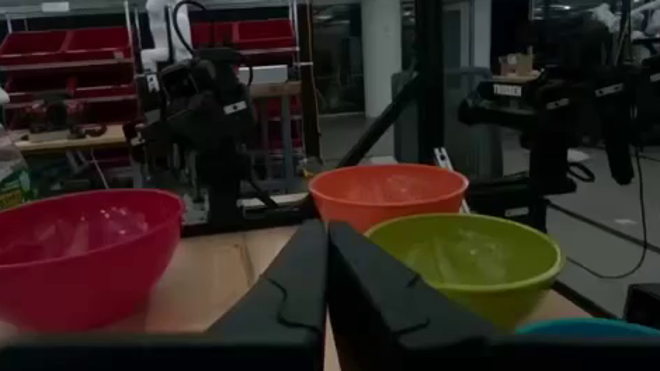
### Is the gap between the fingertips and the red bowl near 58,263 smaller than 20 centimetres?
No.

